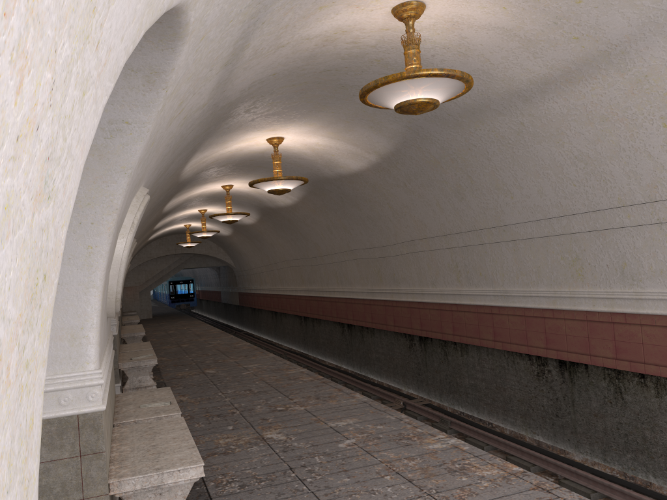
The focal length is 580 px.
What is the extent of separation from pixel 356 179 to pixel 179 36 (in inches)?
338

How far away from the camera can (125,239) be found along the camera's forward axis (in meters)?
4.76

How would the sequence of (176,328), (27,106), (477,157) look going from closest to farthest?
(27,106) < (477,157) < (176,328)

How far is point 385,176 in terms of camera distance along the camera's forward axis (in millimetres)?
10220

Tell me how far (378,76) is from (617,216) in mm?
3172

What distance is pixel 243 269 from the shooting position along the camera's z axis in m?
27.0

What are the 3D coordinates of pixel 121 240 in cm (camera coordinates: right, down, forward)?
(-174, -8, 475)

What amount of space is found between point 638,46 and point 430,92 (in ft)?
6.12

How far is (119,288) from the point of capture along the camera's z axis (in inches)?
192

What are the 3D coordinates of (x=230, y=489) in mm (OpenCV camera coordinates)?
(-845, 1978, 4760)

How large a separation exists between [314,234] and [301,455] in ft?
34.7

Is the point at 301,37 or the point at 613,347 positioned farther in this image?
the point at 613,347

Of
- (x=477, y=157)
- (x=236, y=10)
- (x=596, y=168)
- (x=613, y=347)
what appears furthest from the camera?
(x=477, y=157)

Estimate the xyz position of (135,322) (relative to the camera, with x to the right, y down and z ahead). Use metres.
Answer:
(-7.11, 2.61, 20.77)

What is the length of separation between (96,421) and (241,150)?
23.3 ft

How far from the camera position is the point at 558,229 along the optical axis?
7.41 meters

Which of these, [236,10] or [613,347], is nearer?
[236,10]

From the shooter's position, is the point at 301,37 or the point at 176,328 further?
the point at 176,328

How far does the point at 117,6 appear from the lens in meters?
1.08

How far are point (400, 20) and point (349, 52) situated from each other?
998mm

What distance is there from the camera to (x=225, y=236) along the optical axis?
24733mm

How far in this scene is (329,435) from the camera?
20.0 ft

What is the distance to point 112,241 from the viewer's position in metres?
3.72
